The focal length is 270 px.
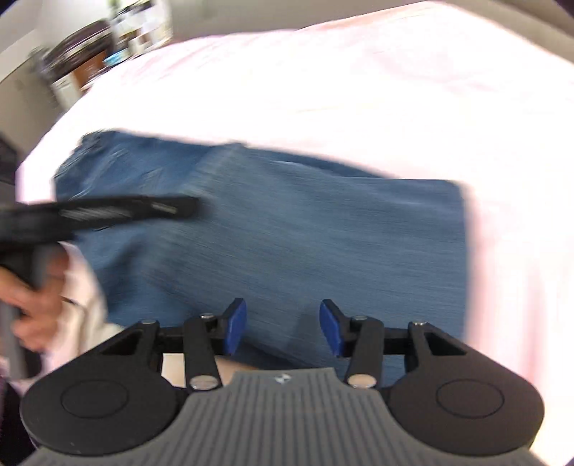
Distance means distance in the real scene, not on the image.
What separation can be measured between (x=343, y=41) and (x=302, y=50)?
11.0 cm

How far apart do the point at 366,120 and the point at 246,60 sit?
0.383m

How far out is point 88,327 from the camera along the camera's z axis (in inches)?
8.70

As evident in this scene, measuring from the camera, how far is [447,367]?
0.057m

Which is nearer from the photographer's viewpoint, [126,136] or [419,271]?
[419,271]

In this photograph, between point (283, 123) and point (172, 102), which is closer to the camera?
point (283, 123)

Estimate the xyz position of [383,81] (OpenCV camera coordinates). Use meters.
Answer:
(0.176, -0.291, 0.400)

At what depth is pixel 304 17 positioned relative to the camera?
687mm

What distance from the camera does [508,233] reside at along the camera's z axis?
22.2 cm

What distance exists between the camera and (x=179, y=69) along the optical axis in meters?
0.579

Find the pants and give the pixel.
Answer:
[287, 232]

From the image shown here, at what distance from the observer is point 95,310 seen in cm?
22.9

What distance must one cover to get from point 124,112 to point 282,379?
27.29 inches

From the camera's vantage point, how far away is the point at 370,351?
72 mm

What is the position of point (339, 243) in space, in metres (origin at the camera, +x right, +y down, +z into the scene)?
(0.047, 0.001, 0.236)

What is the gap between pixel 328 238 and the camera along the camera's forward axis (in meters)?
0.237

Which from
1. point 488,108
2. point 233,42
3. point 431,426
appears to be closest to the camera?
point 431,426

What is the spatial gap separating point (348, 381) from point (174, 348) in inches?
2.40
